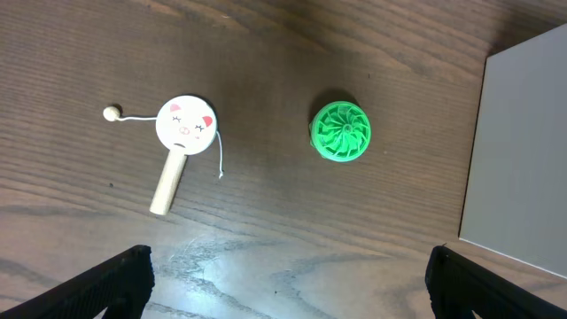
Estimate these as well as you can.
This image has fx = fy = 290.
(1) How wide is the green ribbed toy from the gripper's point of view in cm? No need to be exact. Tell me briefly.
Solution: I'd estimate 5 cm.
(2) What is the distance between the camera and the pale bare-wood handle in cm? No need to be exact. Tell me briefly.
Solution: Somewhere near 24 cm.
